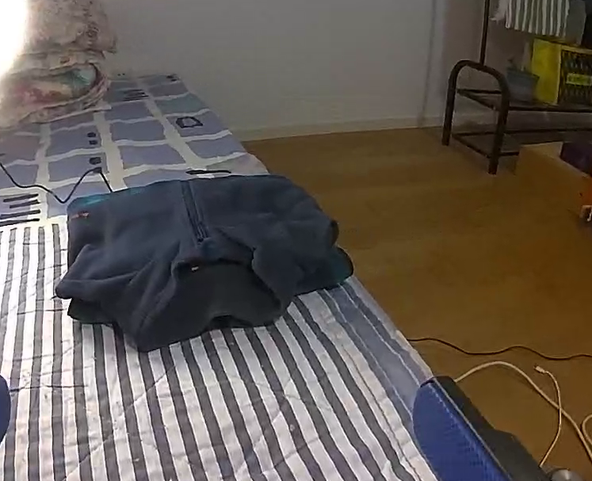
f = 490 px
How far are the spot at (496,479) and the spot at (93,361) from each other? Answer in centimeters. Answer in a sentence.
A straight line from the spot at (496,479) to the spot at (93,361) would be 41 centimetres long.
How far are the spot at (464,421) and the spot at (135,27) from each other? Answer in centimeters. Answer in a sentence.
A straight line from the spot at (464,421) to the spot at (135,27) would be 194 centimetres long.
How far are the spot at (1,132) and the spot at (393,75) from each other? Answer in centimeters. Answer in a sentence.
A straight line from the spot at (1,132) to the spot at (393,75) would be 181 centimetres long.
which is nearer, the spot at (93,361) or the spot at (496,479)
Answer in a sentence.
Of the spot at (93,361) and the spot at (496,479), the shallower in depth is the spot at (496,479).
